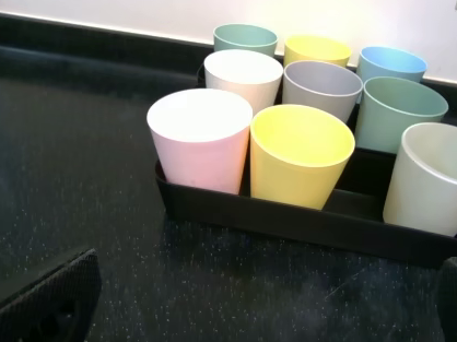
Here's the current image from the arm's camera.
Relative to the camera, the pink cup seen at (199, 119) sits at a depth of 11.4 inches.
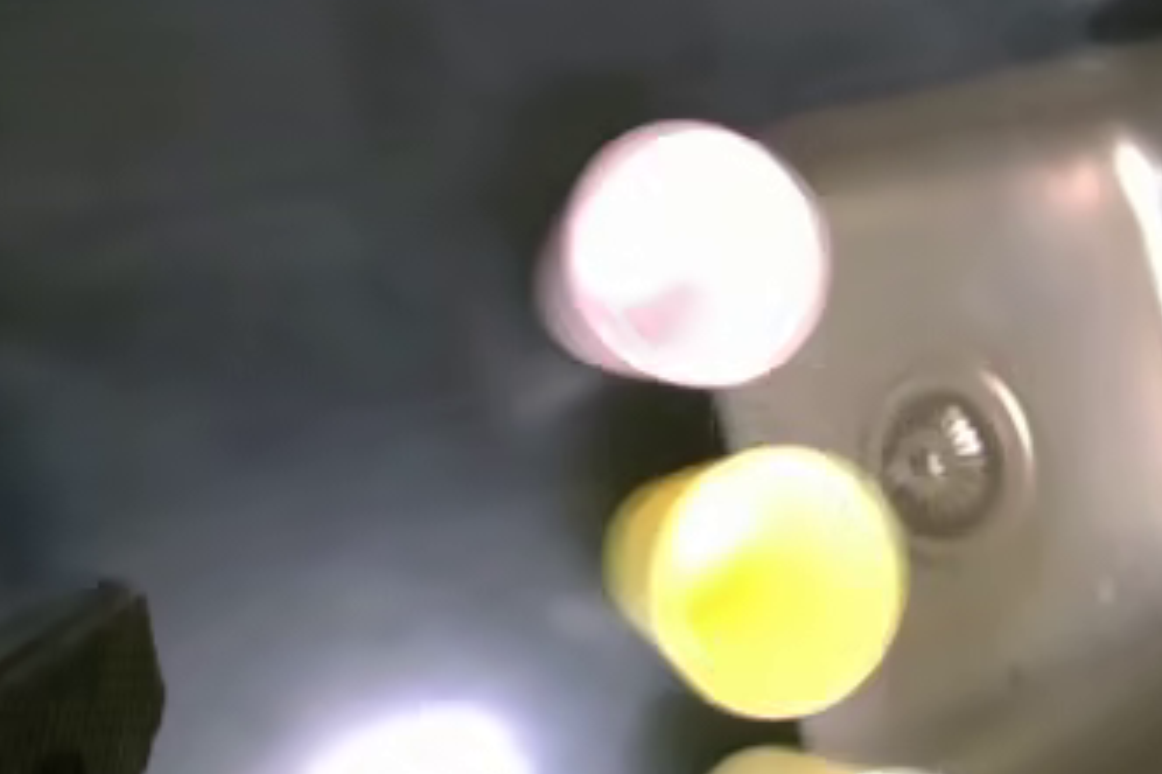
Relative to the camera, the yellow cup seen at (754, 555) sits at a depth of 14.1 inches.
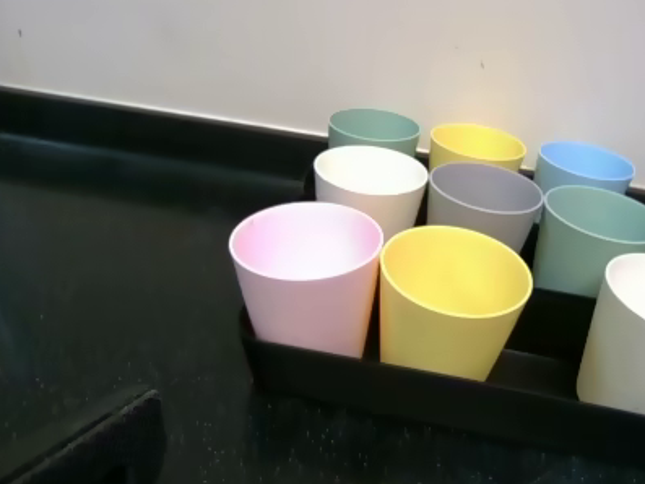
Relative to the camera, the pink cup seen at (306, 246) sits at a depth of 11.6 inches.
